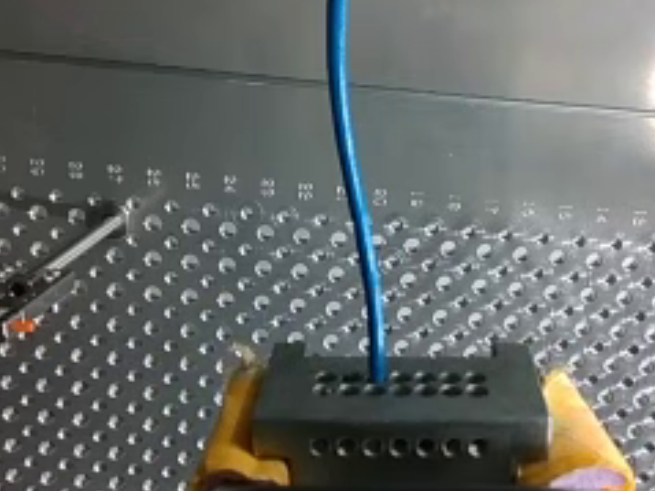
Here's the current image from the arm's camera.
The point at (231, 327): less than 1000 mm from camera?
Yes
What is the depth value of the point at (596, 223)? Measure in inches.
17.2
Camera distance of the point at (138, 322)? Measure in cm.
46.7
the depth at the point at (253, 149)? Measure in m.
0.438
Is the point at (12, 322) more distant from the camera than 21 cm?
Yes
